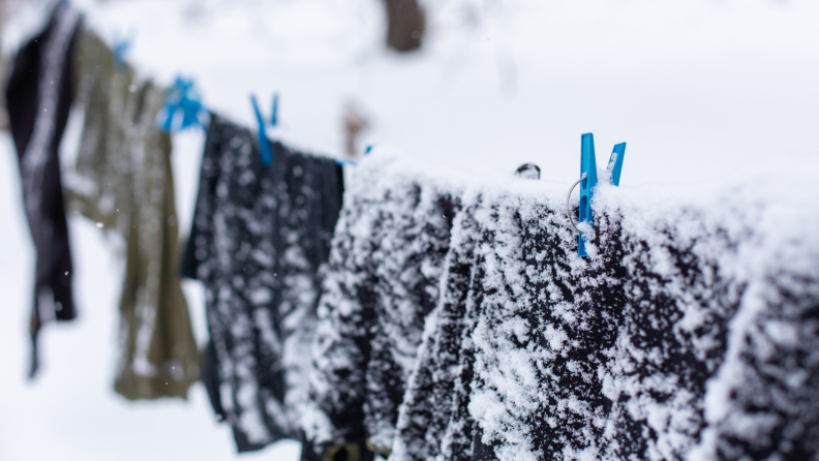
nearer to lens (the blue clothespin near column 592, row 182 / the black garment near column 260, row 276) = The blue clothespin.
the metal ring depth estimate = 33.3 centimetres.
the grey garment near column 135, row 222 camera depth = 103.4 centimetres.
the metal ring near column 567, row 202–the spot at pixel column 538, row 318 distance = 9.0 centimetres.
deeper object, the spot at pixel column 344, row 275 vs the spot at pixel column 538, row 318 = The spot at pixel column 344, row 275.
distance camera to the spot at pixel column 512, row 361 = 38.9 centimetres.
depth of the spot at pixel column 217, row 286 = 79.3 centimetres.
